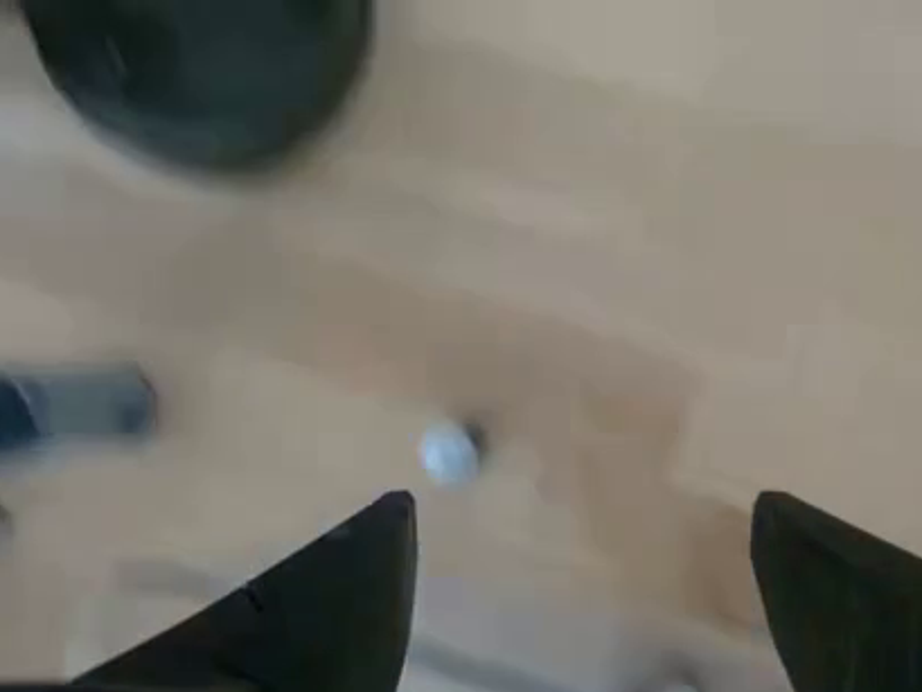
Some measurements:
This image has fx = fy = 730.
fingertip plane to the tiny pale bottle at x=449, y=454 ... 139 mm
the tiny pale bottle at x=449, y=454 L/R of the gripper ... Left
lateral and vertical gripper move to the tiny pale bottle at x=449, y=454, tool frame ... 41 mm left, 50 mm down
